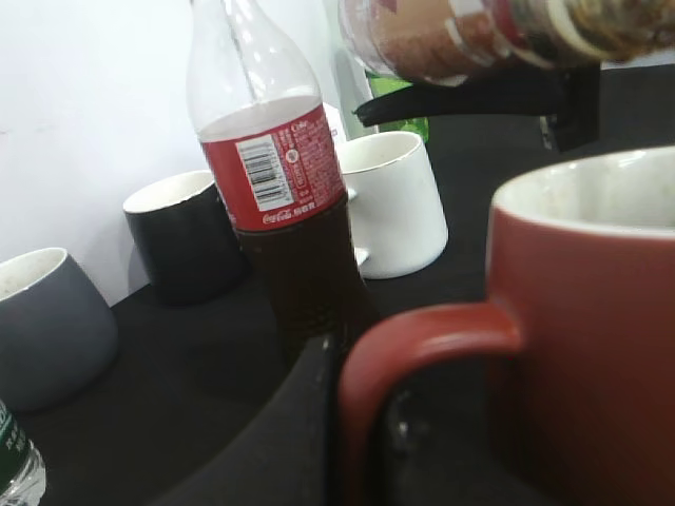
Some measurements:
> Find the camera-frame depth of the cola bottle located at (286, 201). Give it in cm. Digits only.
23.3
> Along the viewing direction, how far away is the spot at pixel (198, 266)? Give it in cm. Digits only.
41.5
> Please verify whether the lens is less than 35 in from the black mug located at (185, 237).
yep
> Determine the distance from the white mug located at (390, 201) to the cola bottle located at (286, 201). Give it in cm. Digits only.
13.4
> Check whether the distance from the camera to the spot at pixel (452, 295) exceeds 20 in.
nope
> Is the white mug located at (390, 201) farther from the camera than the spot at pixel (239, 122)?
yep
